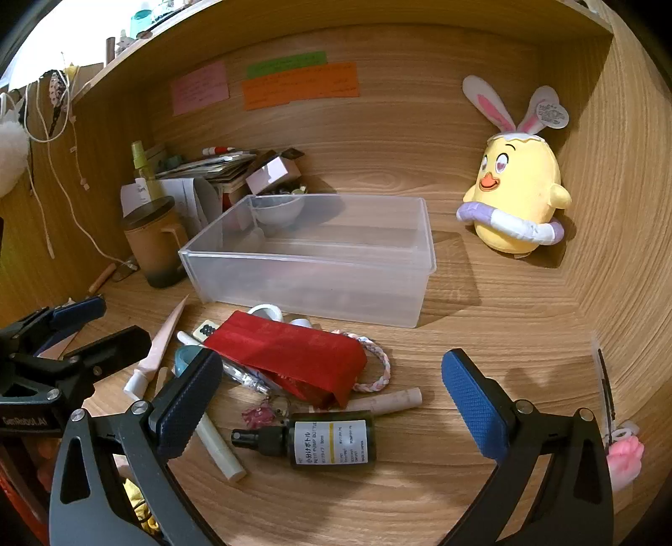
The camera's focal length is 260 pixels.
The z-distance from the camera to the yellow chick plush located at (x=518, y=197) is 24.6 centimetres.
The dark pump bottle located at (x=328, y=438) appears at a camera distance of 12.8 centimetres.
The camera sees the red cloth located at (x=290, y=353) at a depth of 18.9 centimetres.
